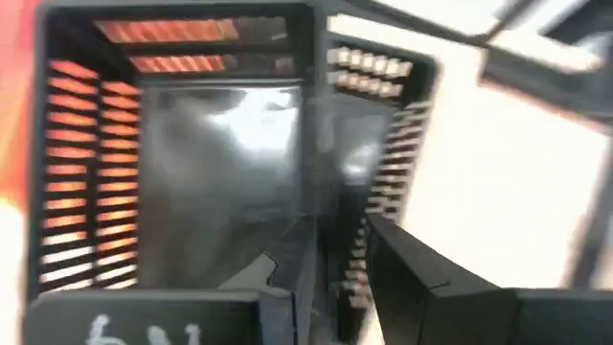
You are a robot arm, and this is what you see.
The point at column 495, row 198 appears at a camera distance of 9.4 in.
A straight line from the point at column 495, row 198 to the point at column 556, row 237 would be 2.0 in long.
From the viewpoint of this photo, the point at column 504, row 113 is 9.3 in away.
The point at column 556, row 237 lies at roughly 9.1 in from the camera.
